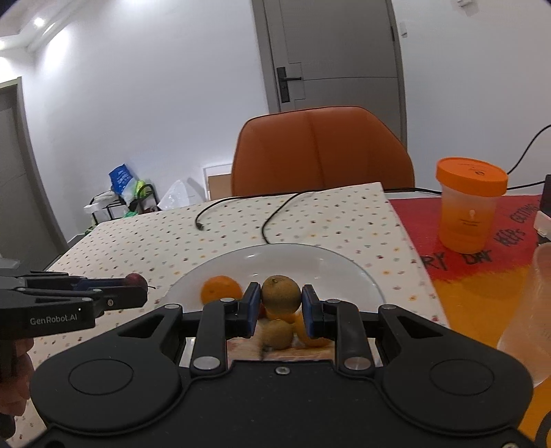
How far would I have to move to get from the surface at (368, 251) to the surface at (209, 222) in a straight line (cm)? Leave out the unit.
28.2
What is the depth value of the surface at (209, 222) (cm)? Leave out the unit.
45.5
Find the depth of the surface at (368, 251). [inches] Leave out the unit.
12.4
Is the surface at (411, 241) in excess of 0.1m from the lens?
yes
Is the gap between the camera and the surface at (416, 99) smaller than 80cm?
no
